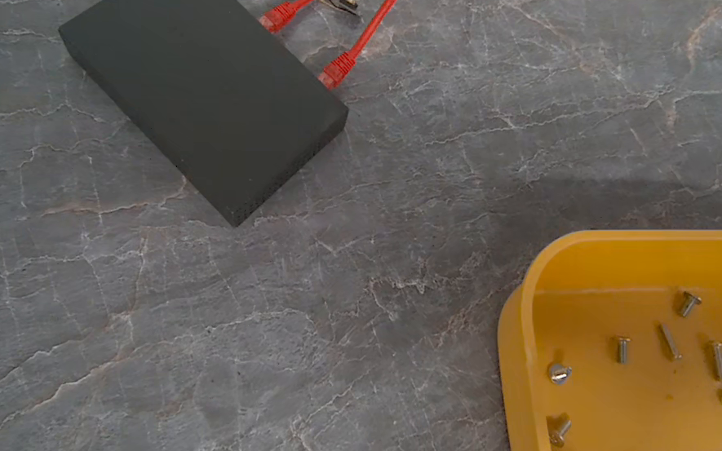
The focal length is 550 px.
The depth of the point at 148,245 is 322 millimetres.
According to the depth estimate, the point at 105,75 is 325 millimetres from the camera.
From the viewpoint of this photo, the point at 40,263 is 308 millimetres away.
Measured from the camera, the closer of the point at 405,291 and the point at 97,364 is the point at 97,364.
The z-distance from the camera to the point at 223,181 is 317 millimetres.
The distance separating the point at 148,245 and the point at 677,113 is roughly 404 millimetres.
